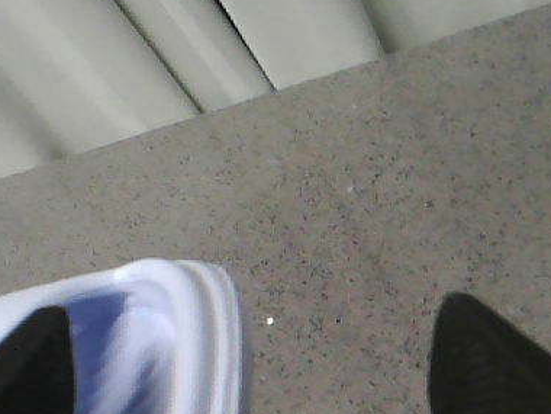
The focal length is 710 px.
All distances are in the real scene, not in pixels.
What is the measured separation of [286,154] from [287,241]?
87 millimetres

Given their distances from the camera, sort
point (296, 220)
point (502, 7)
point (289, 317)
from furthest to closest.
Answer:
1. point (502, 7)
2. point (296, 220)
3. point (289, 317)

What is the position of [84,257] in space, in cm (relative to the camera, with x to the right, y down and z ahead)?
(-14.8, 3.9, 55.0)

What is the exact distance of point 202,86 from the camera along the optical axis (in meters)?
0.602

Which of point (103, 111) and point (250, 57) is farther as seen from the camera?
point (103, 111)

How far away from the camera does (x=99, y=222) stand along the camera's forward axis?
0.574 meters

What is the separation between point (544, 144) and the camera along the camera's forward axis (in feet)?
1.332

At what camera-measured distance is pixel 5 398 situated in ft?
0.285

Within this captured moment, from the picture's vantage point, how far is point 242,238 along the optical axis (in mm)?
475

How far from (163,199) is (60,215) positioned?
0.116m

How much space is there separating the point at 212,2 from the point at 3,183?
31.5 cm

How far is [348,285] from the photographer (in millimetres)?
404

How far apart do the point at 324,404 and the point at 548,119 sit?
0.208m

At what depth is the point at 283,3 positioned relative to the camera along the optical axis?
1.711 ft

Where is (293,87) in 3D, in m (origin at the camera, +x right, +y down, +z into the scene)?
(0.015, -0.096, 0.571)

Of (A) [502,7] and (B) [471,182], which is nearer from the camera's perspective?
(B) [471,182]

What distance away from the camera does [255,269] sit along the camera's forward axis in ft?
1.474

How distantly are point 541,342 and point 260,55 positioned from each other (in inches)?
12.66

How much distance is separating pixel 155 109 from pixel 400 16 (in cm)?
22.6

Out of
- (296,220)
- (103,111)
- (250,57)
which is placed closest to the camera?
(296,220)

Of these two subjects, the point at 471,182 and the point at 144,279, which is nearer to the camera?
the point at 144,279

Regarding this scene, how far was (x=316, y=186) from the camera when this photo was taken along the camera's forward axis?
1.560 ft

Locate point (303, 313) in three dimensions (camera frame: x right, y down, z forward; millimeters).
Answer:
(16, 59, 406)
